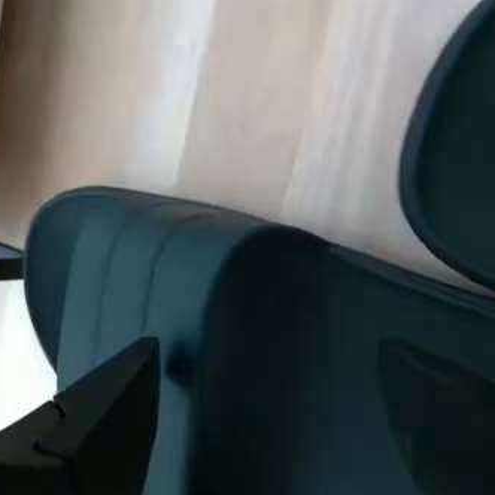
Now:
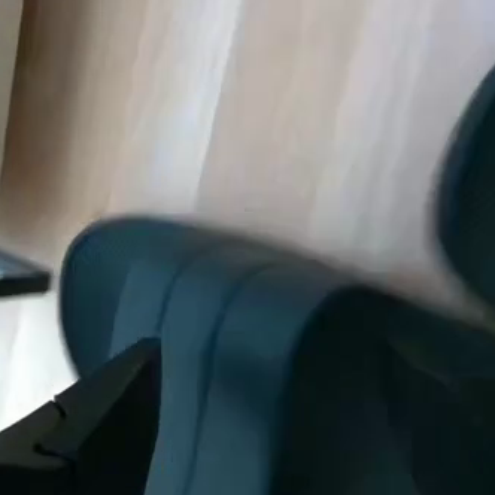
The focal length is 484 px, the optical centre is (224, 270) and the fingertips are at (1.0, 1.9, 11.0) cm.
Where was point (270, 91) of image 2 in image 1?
[246, 75]
